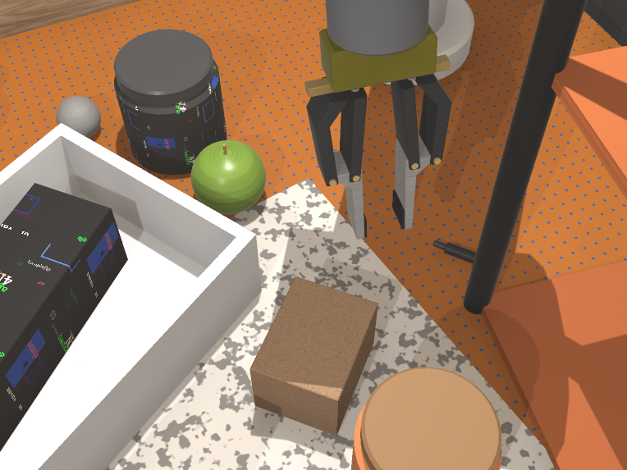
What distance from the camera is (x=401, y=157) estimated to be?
51.8 centimetres

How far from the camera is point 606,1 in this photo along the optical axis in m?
0.820

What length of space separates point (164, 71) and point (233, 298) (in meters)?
0.197

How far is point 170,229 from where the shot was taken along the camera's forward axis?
2.106 feet

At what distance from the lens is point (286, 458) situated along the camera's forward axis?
0.559m

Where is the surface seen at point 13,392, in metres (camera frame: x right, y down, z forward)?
(-0.207, 0.109, 0.552)

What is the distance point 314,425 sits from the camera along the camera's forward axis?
0.568 m

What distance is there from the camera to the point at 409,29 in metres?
0.424

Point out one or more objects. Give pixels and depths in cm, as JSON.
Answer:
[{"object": "box", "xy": [314, 355], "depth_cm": 54.2}, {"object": "plug", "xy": [456, 251], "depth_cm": 65.6}, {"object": "jar", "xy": [169, 99], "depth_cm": 64.5}, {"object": "ball", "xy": [80, 115], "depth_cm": 71.6}]

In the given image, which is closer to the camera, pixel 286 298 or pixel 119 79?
pixel 286 298

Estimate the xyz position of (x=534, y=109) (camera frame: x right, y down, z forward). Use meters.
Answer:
(0.125, -0.071, 0.455)

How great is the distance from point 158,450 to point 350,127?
265 mm

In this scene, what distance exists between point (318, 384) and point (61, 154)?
11.62 inches

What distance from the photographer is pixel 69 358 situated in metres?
0.604

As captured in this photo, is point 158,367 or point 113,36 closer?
point 158,367

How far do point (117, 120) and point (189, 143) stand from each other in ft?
0.378

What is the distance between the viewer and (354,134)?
0.481 metres

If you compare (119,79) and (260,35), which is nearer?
(119,79)
